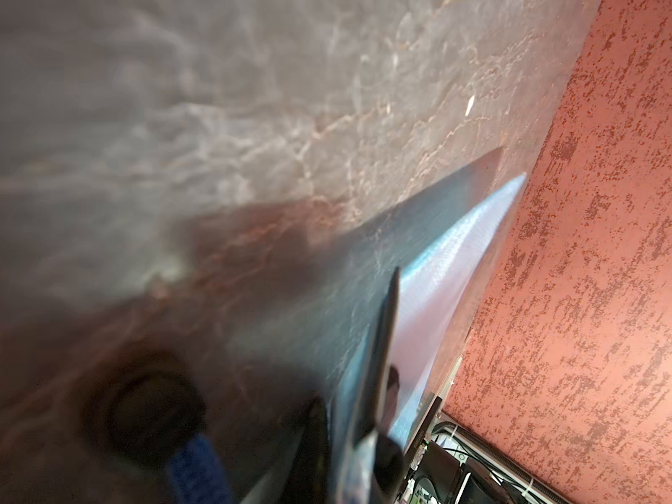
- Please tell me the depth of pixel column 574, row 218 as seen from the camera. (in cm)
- 49.9 centimeters
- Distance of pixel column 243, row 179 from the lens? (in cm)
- 4.3 centimeters
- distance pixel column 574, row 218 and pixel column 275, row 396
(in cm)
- 61.4 centimeters
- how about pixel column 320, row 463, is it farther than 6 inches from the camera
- no
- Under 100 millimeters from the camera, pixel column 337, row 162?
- yes
